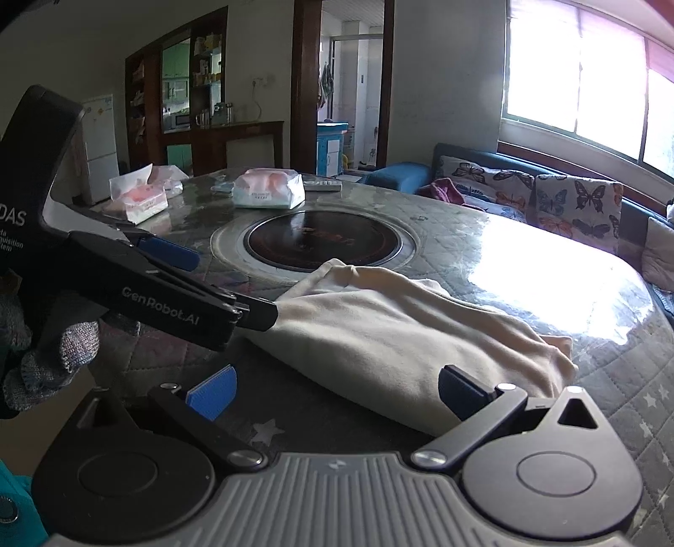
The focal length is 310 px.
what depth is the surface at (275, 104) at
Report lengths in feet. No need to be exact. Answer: Somewhere near 8 ft.
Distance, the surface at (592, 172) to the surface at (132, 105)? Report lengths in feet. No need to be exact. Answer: ~19 ft
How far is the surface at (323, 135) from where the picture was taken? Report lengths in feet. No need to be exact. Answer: Roughly 10 ft from the viewpoint.
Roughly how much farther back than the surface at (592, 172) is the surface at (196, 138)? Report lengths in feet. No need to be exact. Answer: 2 ft behind.
